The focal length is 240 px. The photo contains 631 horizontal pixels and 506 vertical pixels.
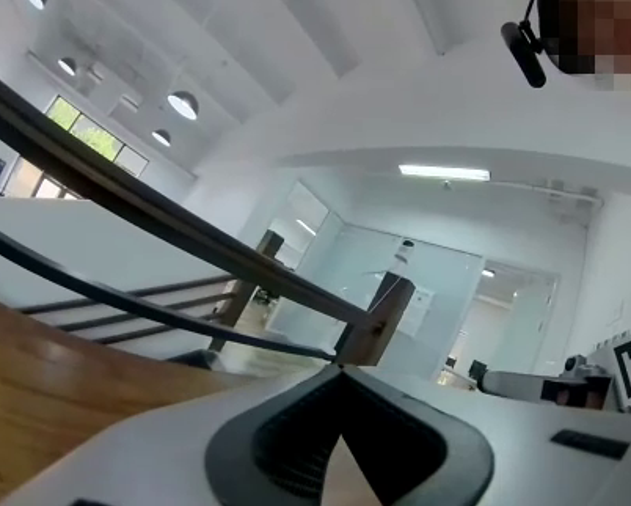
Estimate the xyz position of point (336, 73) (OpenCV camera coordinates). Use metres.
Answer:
(0.244, -2.431, 2.727)

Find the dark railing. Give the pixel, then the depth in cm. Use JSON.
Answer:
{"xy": [175, 211], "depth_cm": 45.2}

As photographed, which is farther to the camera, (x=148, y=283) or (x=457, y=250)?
(x=457, y=250)

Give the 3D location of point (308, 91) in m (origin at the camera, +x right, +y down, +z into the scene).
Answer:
(-0.148, -2.487, 3.246)

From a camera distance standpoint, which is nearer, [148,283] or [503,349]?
[148,283]

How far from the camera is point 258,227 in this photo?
3.27 m

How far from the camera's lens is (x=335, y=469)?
0.36 meters

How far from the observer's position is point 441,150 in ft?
4.44

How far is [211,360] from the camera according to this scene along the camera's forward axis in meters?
1.93

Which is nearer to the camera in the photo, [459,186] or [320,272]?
[459,186]

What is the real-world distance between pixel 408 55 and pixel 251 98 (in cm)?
298.5

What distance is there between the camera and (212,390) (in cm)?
43.1

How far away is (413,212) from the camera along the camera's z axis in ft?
11.42

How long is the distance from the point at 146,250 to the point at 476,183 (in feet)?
13.34

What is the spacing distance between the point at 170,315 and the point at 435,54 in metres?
2.89

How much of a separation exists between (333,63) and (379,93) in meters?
1.16

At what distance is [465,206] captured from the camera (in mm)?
2987

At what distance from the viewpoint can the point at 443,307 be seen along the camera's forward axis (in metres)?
2.75
